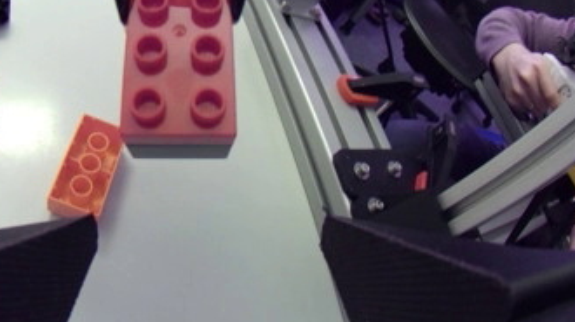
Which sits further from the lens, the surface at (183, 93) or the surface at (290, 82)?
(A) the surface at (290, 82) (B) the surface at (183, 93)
(A) the surface at (290, 82)
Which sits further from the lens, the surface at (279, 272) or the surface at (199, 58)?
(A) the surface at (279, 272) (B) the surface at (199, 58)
(A) the surface at (279, 272)
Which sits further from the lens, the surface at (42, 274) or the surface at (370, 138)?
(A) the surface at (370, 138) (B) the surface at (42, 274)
(A) the surface at (370, 138)
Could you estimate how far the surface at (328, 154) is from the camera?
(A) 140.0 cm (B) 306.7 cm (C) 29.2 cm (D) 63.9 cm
(C) 29.2 cm
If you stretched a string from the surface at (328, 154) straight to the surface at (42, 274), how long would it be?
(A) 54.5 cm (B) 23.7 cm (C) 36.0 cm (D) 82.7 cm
(B) 23.7 cm
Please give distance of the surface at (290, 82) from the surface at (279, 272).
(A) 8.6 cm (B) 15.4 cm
(B) 15.4 cm
